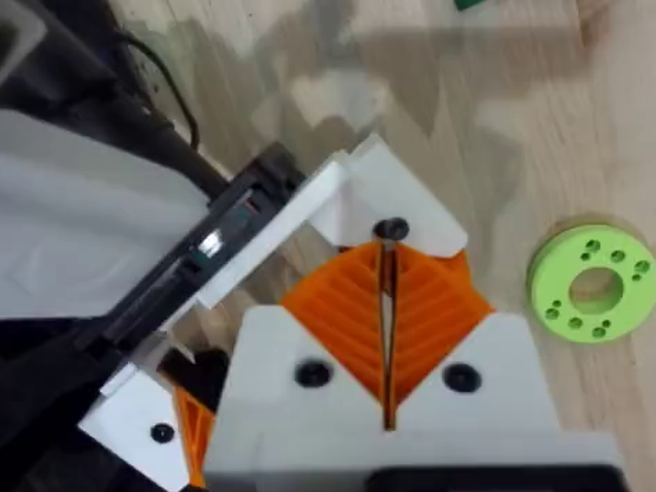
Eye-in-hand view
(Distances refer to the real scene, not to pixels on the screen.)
The segment joining pixel (x=503, y=466) and pixel (x=477, y=310) has a length of 2.7 inches.
Of pixel (x=38, y=127) and pixel (x=160, y=431), the one nearer the lens is pixel (x=38, y=127).
Ranking pixel (x=120, y=241) and pixel (x=181, y=31) by depth, the farther comes out as pixel (x=181, y=31).
Measured in 3D, the distance from pixel (x=181, y=31) to pixel (x=38, y=127) is 9.5 inches.
Between pixel (x=477, y=310) and pixel (x=503, y=466), the lens is nearest to pixel (x=503, y=466).
Looking through the camera, pixel (x=292, y=387) is about 5.0 inches away.
